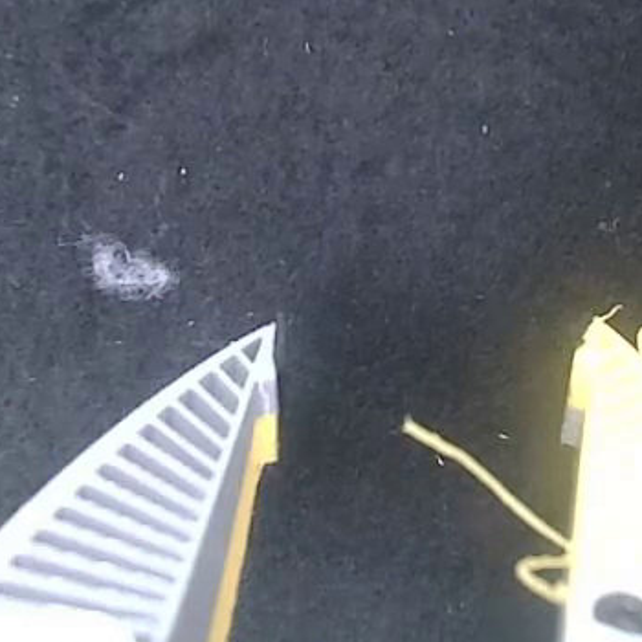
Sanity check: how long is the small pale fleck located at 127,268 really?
1.6 cm
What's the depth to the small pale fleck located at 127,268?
14.2 cm
